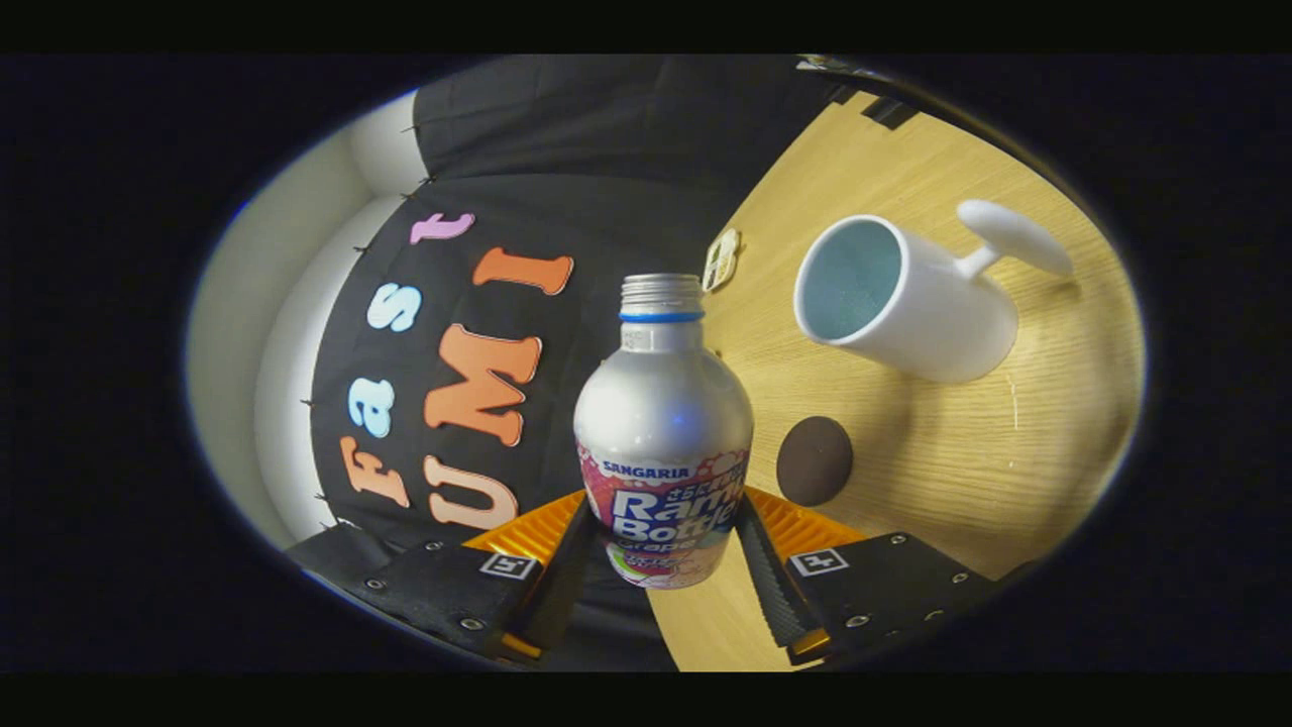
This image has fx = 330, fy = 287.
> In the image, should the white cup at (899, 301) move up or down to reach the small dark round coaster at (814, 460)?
down
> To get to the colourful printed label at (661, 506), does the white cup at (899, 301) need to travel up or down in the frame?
down
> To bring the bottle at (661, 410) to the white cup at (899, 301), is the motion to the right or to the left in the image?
right
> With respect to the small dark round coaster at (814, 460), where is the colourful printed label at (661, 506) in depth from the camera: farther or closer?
closer
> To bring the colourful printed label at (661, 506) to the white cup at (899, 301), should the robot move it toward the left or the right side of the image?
right
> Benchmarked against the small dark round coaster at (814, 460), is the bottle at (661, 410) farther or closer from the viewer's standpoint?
closer
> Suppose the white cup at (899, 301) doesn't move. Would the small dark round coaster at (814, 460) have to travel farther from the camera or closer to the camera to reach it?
closer
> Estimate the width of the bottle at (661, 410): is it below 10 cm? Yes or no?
yes
